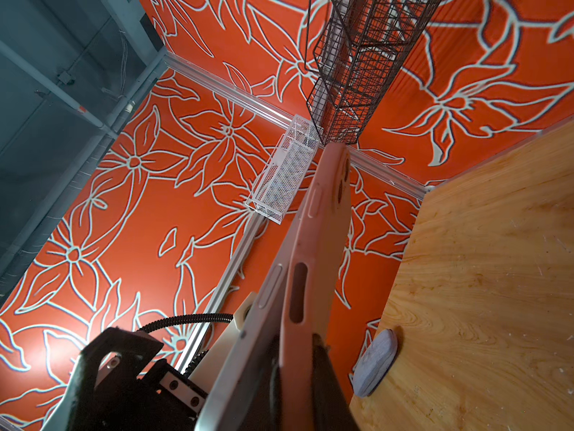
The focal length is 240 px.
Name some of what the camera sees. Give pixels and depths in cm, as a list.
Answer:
- pink phone case [311, 261]: 9.0 cm

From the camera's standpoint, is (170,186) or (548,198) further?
(170,186)

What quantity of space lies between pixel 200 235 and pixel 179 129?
33.0 centimetres

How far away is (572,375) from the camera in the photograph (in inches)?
8.82

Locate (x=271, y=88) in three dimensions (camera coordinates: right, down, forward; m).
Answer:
(-0.045, -0.348, 0.701)

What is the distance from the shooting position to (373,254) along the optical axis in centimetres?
72.9

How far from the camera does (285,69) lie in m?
0.599

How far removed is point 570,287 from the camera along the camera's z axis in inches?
10.00

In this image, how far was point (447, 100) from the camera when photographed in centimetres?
45.4

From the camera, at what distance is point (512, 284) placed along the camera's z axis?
32.1 cm

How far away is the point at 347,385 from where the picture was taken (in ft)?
2.183

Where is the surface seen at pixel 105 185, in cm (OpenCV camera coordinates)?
(-54.6, -8.6, 75.1)

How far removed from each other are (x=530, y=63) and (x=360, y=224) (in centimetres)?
49.0

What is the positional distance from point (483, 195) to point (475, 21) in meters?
0.281

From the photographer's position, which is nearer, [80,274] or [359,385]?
[359,385]

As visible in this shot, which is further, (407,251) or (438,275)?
(407,251)

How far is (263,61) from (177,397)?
0.660 m

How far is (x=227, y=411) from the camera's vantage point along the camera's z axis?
2.94 inches
